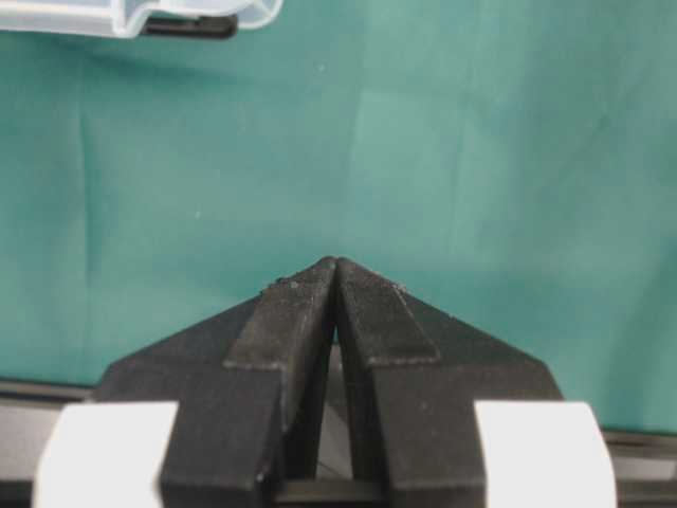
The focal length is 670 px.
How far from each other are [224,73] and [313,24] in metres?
0.065

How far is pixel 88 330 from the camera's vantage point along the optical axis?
472 millimetres

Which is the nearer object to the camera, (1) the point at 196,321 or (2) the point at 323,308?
(2) the point at 323,308

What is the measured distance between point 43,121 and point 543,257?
0.352m

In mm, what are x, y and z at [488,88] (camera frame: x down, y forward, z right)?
(-107, 448, 106)

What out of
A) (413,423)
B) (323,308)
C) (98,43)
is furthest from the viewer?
(98,43)

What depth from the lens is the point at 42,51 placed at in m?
0.427

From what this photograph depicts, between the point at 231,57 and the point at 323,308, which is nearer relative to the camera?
the point at 323,308

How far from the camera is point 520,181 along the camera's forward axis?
0.464 meters

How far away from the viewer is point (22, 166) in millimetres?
443

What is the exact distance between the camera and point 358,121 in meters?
0.447

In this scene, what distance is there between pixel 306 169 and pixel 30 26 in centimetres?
20.3

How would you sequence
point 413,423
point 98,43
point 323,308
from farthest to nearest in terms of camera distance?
point 98,43 → point 323,308 → point 413,423

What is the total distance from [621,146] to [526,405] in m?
0.431

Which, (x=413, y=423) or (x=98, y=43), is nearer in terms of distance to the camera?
(x=413, y=423)

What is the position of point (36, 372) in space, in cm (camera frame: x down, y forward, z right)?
(8.8, 48.0, -20.8)

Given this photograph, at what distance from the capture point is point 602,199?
1.542 ft

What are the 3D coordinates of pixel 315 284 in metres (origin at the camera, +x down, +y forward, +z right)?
(0.007, 0.138, -0.003)

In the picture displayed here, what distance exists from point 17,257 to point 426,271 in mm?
282

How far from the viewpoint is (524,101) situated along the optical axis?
451mm

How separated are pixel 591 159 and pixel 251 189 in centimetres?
23.5

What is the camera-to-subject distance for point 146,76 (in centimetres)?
43.3

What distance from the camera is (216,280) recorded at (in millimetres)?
468
